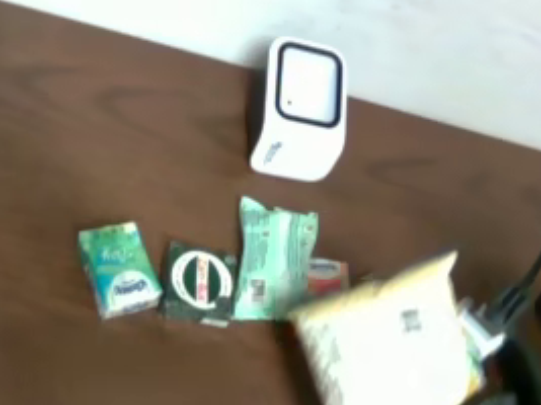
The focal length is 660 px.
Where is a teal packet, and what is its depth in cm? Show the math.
Location: (112, 252)
Endpoints: (105, 228), (133, 310)
Apparent size = sqrt((133 - 105)^2 + (310 - 228)^2) = 87 px
Actual size: about 7.6 cm
Distance from the camera = focal length * actual size / apparent size = 660 * 7.6 / 87 = 57.7 cm
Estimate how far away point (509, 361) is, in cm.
45.5
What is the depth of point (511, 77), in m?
0.75
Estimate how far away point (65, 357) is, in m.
0.53
